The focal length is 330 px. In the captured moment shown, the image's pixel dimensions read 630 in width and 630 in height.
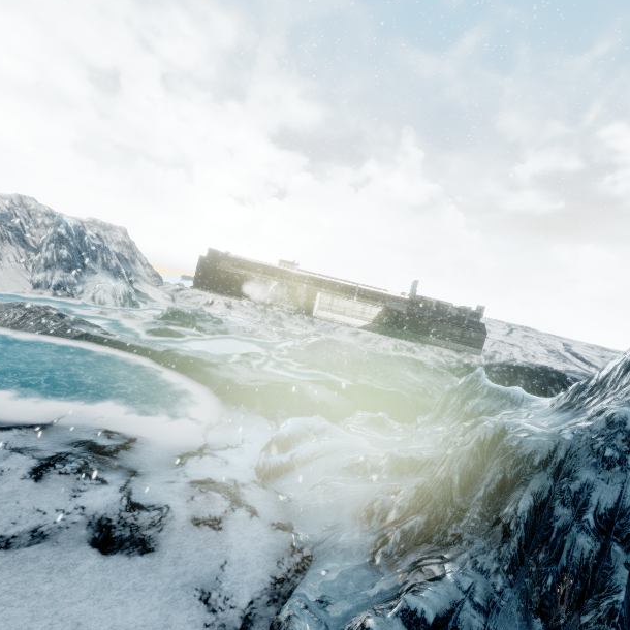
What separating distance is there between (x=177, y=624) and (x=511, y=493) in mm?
4467

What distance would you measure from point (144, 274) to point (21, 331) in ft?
65.0

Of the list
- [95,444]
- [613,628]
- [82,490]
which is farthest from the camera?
[95,444]

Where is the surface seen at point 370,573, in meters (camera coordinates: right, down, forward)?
(0.79, 3.67, 4.63)

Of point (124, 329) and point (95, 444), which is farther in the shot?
point (124, 329)

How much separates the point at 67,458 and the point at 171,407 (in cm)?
423

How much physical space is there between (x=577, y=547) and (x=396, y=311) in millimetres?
32760

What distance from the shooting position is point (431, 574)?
13.0 ft

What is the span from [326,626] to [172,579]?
86.1 inches

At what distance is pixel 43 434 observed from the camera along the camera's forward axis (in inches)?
282

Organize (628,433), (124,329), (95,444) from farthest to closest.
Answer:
(124,329)
(95,444)
(628,433)

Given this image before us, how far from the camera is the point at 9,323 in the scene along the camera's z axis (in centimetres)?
1372

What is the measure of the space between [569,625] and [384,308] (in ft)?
108

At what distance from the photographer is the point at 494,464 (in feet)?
14.7

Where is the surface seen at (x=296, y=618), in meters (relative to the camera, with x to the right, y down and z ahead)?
(-0.21, 3.67, 3.95)

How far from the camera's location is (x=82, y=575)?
172 inches

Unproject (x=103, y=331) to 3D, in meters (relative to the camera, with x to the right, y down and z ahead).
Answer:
(-10.09, 0.80, 15.89)

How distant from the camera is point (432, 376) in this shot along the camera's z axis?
20.7 m

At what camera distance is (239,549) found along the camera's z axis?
5184mm

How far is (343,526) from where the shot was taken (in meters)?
5.79

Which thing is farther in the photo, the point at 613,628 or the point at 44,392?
the point at 44,392

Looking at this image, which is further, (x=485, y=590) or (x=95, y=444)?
(x=95, y=444)

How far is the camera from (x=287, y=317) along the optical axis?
1285 inches
